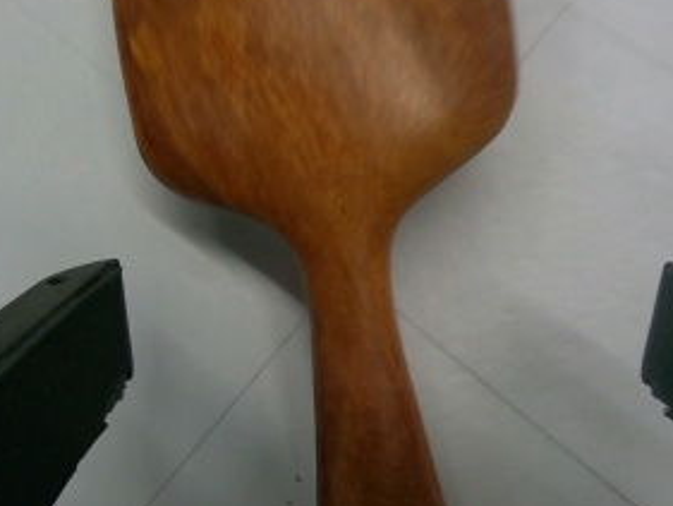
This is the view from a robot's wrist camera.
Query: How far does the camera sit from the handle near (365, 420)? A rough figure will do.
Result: The depth is 9 cm.
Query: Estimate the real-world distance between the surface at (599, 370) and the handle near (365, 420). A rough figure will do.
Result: They're about 7 cm apart.
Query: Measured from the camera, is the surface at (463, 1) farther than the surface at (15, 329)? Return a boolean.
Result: true
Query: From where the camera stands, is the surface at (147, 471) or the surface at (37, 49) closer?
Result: It looks like the surface at (147, 471) is nearer.
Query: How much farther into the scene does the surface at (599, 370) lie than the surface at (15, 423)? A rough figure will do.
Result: 6 cm.
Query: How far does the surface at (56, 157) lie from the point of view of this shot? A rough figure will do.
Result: Somewhere near 15 cm.
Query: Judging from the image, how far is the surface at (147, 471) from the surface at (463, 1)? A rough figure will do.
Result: Best guess: 13 cm.
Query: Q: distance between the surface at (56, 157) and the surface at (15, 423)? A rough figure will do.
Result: They're about 11 cm apart.
